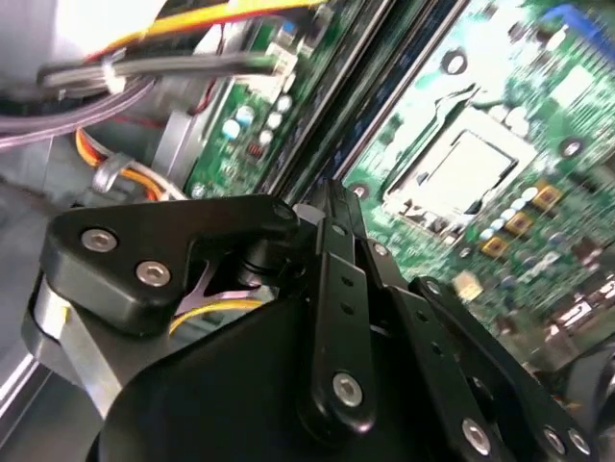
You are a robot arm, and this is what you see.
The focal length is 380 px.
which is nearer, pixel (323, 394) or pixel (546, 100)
pixel (323, 394)
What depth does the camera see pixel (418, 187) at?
19.5 cm
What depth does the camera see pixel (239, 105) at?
17.6 cm
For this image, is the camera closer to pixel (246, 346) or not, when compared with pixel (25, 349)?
yes
